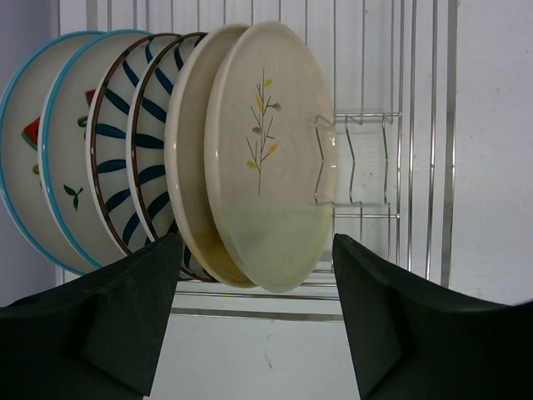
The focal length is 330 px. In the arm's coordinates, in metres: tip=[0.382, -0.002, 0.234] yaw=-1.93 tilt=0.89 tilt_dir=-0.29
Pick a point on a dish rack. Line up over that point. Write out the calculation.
Dish rack: pixel (386, 53)
Where the gripper would land: (269, 228)
Error right in the image ~ 0.118 m
Error up in the image ~ 0.182 m
Image right, in the arm's axes = (cos(yaw), sin(yaw)) = (cos(-1.93), sin(-1.93)) = (-0.352, -0.936)
Image up, in the arm's axes = (-sin(yaw), cos(yaw)) = (0.936, -0.352)
Move = error right * image right + error up * image up = 0.118 * (-0.352, -0.936) + 0.182 * (0.936, -0.352) = (0.129, -0.175) m
New position = tip + move = (0.382, -0.002) + (0.129, -0.175) = (0.511, -0.177) m
Distance to move = sqrt(0.129**2 + (-0.175)**2) = 0.217 m
Lined up before the move (within 0.02 m)? 0.217 >= 0.02, so no
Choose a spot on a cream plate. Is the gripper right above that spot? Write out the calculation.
Cream plate: pixel (269, 93)
Where the gripper would land: (269, 228)
Error right in the image ~ 0.001 m
Error up in the image ~ 0.092 m
Image right, in the arm's axes = (cos(yaw), sin(yaw)) = (cos(-1.93), sin(-1.93)) = (-0.352, -0.936)
Image up, in the arm's axes = (-sin(yaw), cos(yaw)) = (0.936, -0.352)
Move = error right * image right + error up * image up = 0.001 * (-0.352, -0.936) + 0.092 * (0.936, -0.352) = (0.086, -0.033) m
New position = tip + move = (0.382, -0.002) + (0.086, -0.033) = (0.468, -0.035) m
Distance to move = sqrt(0.086**2 + (-0.033)**2) = 0.092 m
Lined up (within 0.02 m)? 0.092 >= 0.02, so no
